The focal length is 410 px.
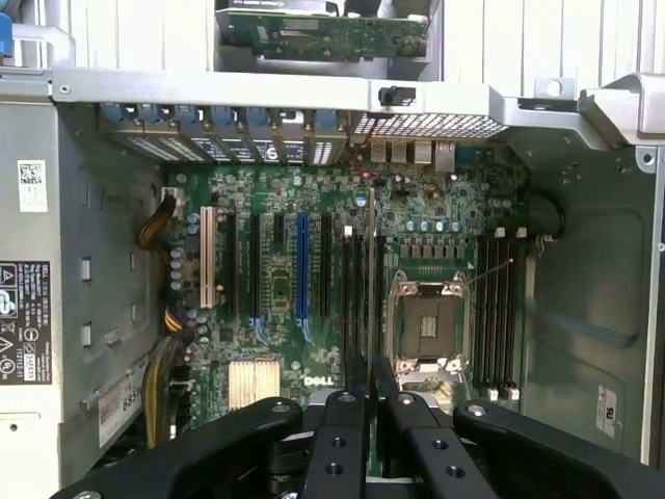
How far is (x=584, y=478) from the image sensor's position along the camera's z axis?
0.078 metres

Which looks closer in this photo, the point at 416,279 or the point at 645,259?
the point at 645,259

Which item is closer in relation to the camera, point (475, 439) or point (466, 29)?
point (475, 439)

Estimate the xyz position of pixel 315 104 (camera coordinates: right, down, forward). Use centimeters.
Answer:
(-0.8, -7.7, 21.0)

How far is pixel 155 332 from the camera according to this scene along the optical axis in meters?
0.348

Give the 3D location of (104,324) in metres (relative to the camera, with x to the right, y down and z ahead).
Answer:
(-0.146, 0.045, 0.260)

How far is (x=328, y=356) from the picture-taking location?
37.1 cm

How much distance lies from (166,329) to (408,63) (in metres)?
0.301

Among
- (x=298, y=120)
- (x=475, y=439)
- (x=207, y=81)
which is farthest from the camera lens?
(x=298, y=120)

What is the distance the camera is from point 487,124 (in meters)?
0.246

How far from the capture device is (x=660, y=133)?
226 mm

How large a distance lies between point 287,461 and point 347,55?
1.096ft

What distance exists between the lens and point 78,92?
20.1 cm

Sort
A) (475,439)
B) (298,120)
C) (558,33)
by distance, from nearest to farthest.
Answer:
1. (475,439)
2. (298,120)
3. (558,33)

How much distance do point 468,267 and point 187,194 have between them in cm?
26.0

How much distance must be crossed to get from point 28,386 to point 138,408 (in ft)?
0.400

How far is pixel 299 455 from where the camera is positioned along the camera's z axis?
9.9cm

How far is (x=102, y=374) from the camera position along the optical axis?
0.847 feet

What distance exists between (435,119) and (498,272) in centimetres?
19.3

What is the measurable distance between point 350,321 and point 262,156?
16.2cm

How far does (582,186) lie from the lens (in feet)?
0.993

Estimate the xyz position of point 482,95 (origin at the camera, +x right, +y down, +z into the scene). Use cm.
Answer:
(8.0, -8.5, 21.6)

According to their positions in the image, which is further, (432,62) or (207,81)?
(432,62)
